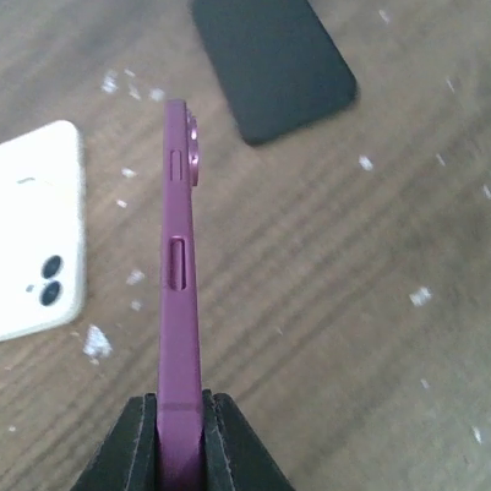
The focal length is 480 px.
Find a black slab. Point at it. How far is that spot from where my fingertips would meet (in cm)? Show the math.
Where the fingertips would meet: pixel (180, 423), depth ≈ 9.5 cm
Black slab: pixel (271, 49), depth ≈ 30.3 cm
Forward = object depth - fingertip depth = 30.3 - 9.5 = 20.8 cm
Right of the fingertips ≈ 5.9 cm
Down from the fingertips ≈ -16.1 cm
Distance = √(forward² + right² + down²) = √(20.8² + 5.9² + (-16.1)²) = 27.0 cm
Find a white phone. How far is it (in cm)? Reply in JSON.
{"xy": [32, 239], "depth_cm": 30.3}
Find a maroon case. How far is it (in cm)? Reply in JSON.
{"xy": [176, 271], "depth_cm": 10.6}
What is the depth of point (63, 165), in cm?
32.2
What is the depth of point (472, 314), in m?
0.207
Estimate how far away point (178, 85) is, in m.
0.330
